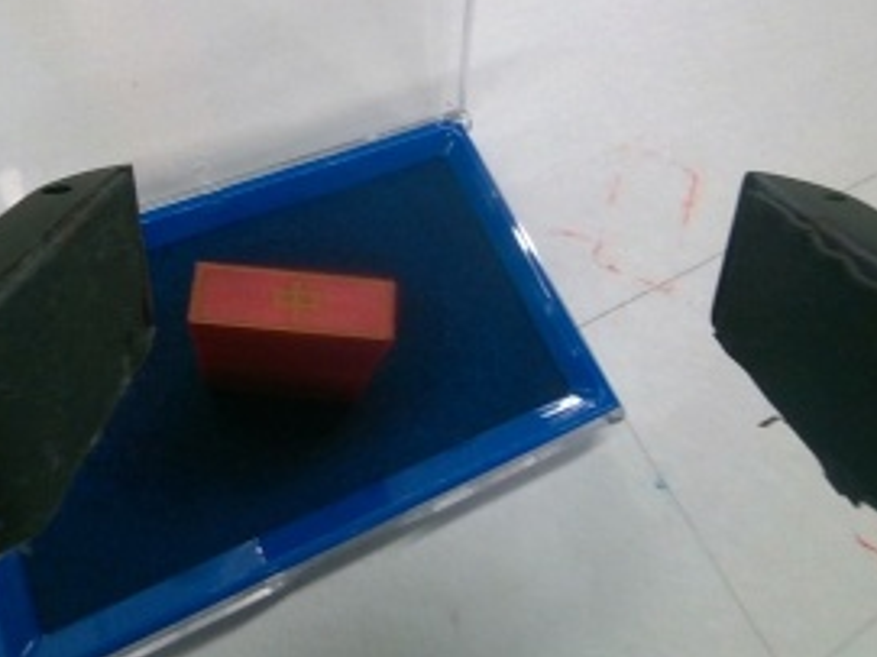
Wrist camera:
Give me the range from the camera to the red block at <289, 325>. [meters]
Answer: Maybe 0.126 meters.
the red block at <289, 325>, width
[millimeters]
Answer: It's about 36 millimeters across.
